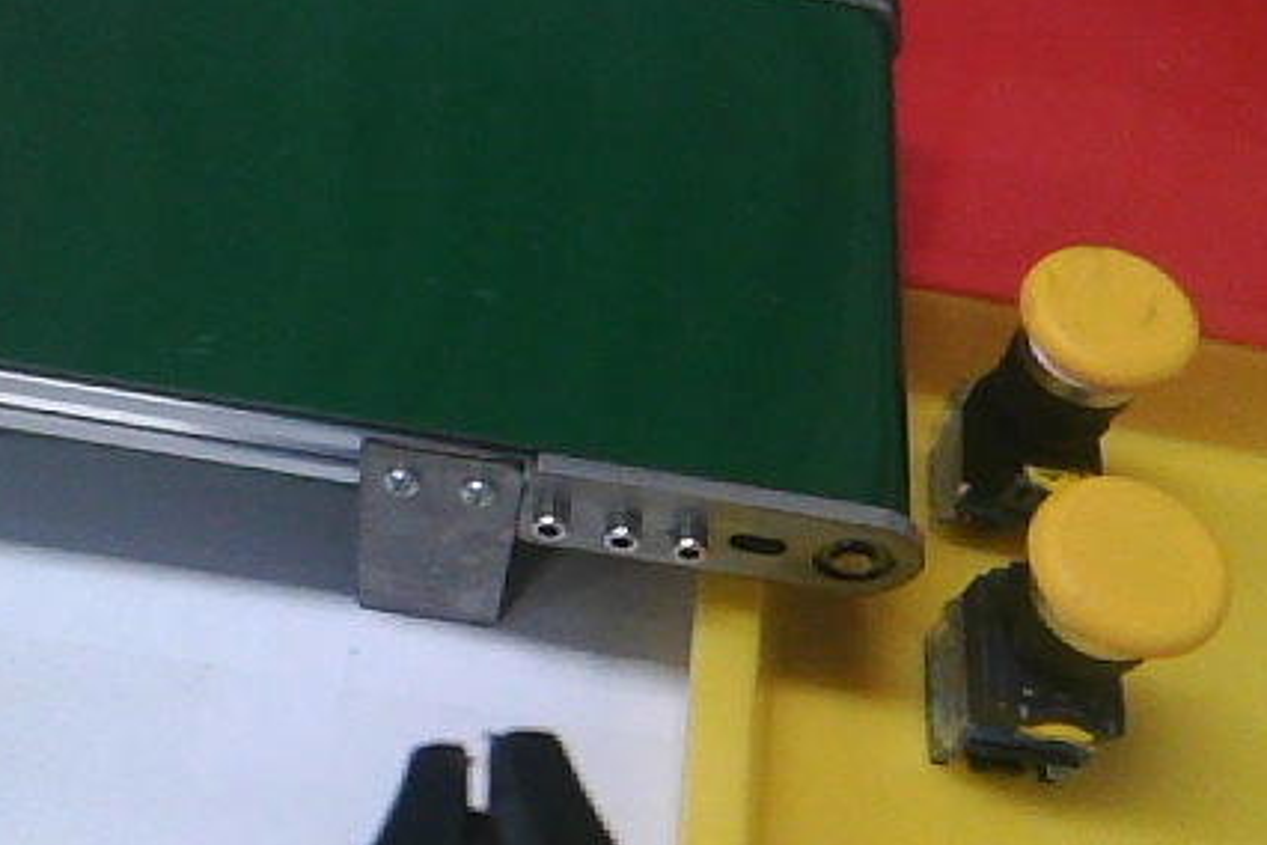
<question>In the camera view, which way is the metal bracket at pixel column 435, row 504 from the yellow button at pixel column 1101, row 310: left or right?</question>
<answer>left</answer>
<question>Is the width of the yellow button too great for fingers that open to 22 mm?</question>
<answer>yes</answer>
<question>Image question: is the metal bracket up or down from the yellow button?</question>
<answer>down</answer>
